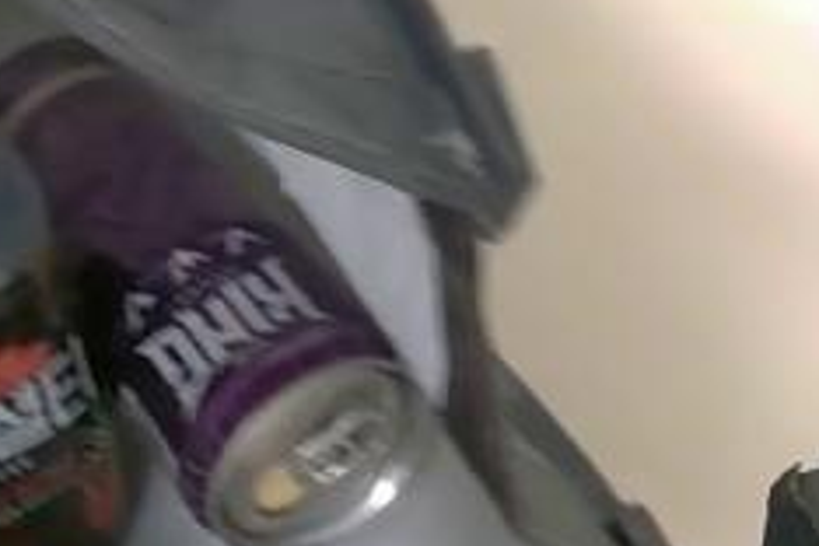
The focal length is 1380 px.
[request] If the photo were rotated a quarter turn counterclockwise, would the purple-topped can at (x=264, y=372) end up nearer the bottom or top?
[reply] bottom
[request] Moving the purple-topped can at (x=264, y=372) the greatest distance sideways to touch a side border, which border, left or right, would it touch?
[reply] right
